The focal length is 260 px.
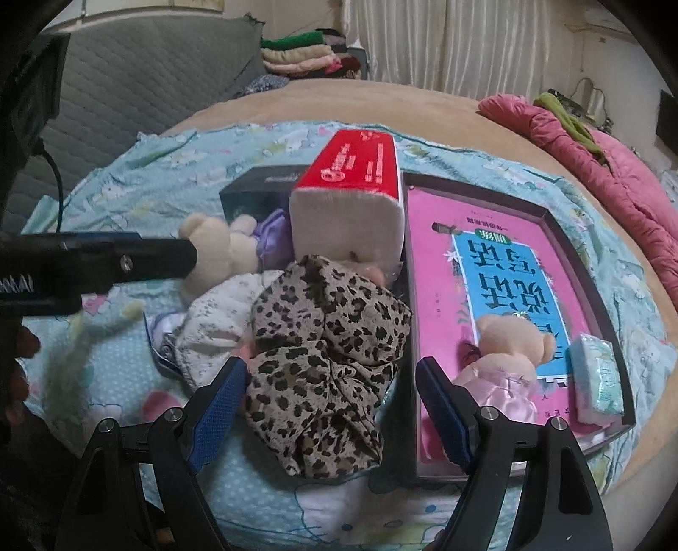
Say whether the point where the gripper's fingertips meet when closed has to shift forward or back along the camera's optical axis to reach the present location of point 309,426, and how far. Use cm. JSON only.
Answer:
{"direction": "back", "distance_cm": 3.5}

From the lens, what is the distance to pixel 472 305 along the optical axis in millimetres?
193

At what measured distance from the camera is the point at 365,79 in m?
1.940

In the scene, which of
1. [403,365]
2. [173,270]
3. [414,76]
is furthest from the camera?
[414,76]

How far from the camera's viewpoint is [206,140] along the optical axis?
1.608 ft

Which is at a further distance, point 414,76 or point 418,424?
point 414,76

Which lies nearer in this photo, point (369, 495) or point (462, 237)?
point (369, 495)

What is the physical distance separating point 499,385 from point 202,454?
0.137m

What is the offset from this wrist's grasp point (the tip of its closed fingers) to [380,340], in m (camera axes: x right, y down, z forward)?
(0.022, -0.011, 0.001)

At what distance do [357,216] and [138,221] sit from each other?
0.328 m

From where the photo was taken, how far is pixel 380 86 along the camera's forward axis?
1.100m

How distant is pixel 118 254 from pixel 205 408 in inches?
2.48

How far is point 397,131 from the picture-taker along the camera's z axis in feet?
1.620

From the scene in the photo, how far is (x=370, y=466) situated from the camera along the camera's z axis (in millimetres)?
94

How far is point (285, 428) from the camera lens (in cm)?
9.1

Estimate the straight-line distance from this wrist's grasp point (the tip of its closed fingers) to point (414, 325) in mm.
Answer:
52

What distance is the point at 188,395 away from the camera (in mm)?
147

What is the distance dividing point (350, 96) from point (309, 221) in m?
0.948

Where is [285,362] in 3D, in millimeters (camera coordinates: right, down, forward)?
(-20, 30, 105)

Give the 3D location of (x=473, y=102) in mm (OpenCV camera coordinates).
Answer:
(809, -1092, 1071)

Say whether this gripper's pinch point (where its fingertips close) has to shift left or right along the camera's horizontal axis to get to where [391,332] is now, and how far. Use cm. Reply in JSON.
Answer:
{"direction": "right", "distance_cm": 2.9}

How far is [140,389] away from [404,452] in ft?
0.611

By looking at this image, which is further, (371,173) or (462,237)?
(462,237)

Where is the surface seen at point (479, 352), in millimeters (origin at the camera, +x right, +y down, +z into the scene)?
(106, 45, 166)

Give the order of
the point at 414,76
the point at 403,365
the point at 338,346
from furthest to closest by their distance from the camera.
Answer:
the point at 414,76, the point at 403,365, the point at 338,346

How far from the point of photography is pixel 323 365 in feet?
0.350

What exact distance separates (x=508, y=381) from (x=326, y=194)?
151mm
